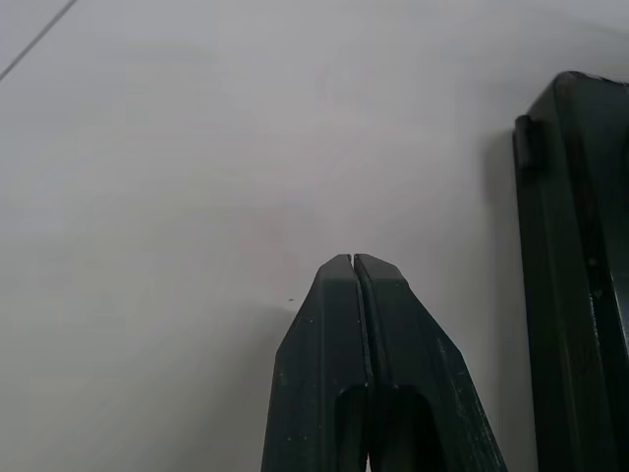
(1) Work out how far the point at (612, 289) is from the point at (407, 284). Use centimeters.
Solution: 6.3 cm.
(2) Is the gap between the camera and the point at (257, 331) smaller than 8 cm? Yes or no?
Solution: No.
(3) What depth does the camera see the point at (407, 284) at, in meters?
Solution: 0.075 m.
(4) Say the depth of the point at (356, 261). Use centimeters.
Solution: 8.8 cm.
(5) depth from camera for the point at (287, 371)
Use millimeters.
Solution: 61 mm.
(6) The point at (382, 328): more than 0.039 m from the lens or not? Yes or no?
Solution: Yes.
